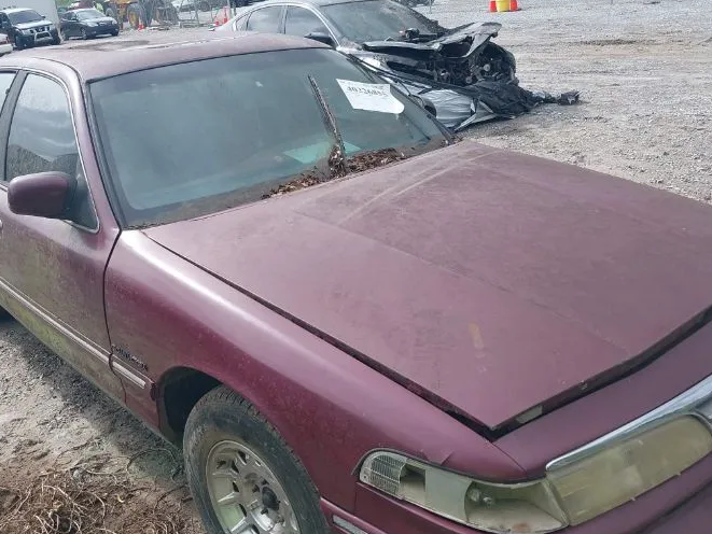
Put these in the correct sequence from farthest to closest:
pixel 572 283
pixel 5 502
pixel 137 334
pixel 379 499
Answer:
pixel 5 502, pixel 137 334, pixel 572 283, pixel 379 499

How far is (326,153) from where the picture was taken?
3.04 metres

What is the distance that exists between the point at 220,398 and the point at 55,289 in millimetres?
1133

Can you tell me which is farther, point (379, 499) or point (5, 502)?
point (5, 502)

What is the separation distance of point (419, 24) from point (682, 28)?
7468 millimetres

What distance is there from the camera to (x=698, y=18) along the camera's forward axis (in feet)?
49.4

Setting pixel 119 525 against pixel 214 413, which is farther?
pixel 119 525

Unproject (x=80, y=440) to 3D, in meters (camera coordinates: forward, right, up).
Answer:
(3.27, -1.30, -0.82)

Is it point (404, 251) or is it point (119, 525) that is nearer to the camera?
point (404, 251)

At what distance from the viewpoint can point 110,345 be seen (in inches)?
102

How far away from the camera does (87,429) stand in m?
3.36

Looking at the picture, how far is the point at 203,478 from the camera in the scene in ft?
7.67

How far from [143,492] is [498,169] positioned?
1.99m

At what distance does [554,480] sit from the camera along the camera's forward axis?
1.59 m

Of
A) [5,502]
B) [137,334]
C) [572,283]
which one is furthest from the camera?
[5,502]

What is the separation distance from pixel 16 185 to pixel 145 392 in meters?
0.89

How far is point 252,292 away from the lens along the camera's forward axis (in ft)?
6.87

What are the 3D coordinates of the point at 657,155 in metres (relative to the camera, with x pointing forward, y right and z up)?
(6.50, 2.71, 1.01)

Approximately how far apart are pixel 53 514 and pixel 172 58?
1965 mm

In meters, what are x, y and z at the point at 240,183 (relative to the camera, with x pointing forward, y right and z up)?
(2.78, -0.46, 0.33)

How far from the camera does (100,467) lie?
120 inches

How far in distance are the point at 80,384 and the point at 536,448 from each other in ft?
9.50

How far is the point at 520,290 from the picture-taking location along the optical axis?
1999mm
